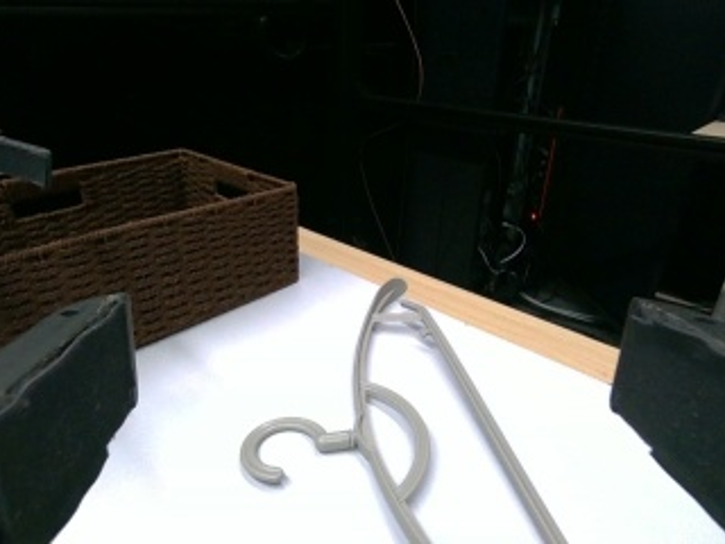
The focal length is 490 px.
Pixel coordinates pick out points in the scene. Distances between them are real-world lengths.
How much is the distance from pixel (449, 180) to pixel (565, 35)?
About 21 inches
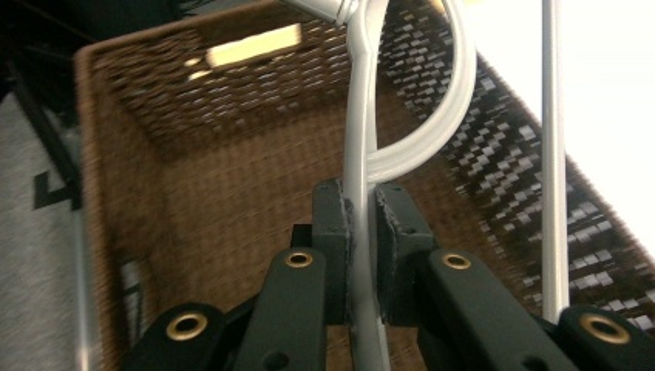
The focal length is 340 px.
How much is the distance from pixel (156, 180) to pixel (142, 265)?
About 4 inches
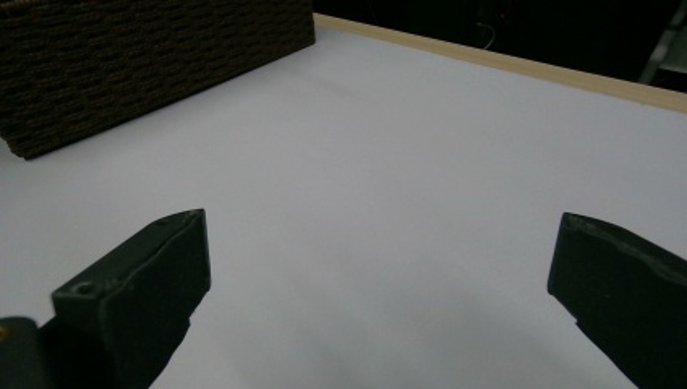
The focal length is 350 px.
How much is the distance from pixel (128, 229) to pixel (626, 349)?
About 11 inches
